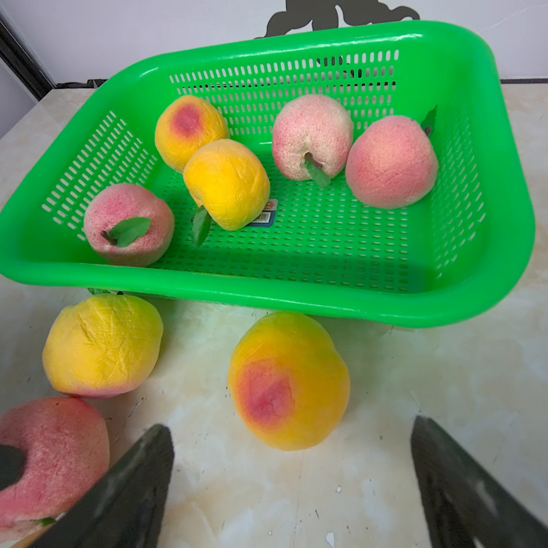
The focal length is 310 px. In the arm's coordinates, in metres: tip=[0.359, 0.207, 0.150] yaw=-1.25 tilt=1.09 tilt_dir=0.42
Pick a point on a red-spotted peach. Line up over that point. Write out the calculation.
Red-spotted peach: at (287, 373)
Where the gripper would land: (333, 472)
Error right in the picture ≈ -0.016 m
Error up in the picture ≈ 0.039 m
Picture right, in the arm's axes = (cos(yaw), sin(yaw)) = (cos(-1.25), sin(-1.25)) = (0.315, -0.949)
Picture up, in the arm's axes = (-sin(yaw), cos(yaw)) = (0.949, 0.315)
Move = error right × picture right + error up × picture up = -0.016 × (0.315, -0.949) + 0.039 × (0.949, 0.315) = (0.032, 0.027) m
Target = tip + move = (0.359, 0.207) + (0.032, 0.027) = (0.391, 0.234) m
Distance to move = √(0.032² + 0.027²) = 0.042 m
Already lined up (within 0.02 m)? 0.042 ≥ 0.02, so no
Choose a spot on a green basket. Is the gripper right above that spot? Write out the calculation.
Green basket: at (421, 265)
Where the gripper would land: (333, 472)
Error right in the picture ≈ 0.086 m
Error up in the picture ≈ 0.138 m
Picture right, in the arm's axes = (cos(yaw), sin(yaw)) = (cos(-1.25), sin(-1.25)) = (0.315, -0.949)
Picture up, in the arm's axes = (-sin(yaw), cos(yaw)) = (0.949, 0.315)
Move = error right × picture right + error up × picture up = 0.086 × (0.315, -0.949) + 0.138 × (0.949, 0.315) = (0.158, -0.038) m
Target = tip + move = (0.359, 0.207) + (0.158, -0.038) = (0.517, 0.169) m
Distance to move = √(0.158² + (-0.038)²) = 0.163 m
Lined up (within 0.02 m)? 0.163 ≥ 0.02, so no
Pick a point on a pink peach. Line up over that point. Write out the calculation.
Pink peach: at (393, 160)
Where the gripper would land: (333, 472)
Error right in the picture ≈ 0.068 m
Error up in the picture ≈ 0.190 m
Picture right, in the arm's axes = (cos(yaw), sin(yaw)) = (cos(-1.25), sin(-1.25)) = (0.315, -0.949)
Picture up, in the arm's axes = (-sin(yaw), cos(yaw)) = (0.949, 0.315)
Move = error right × picture right + error up × picture up = 0.068 × (0.315, -0.949) + 0.190 × (0.949, 0.315) = (0.202, -0.005) m
Target = tip + move = (0.359, 0.207) + (0.202, -0.005) = (0.561, 0.202) m
Distance to move = √(0.202² + (-0.005)²) = 0.202 m
Already lined up (within 0.02 m)? 0.202 ≥ 0.02, so no
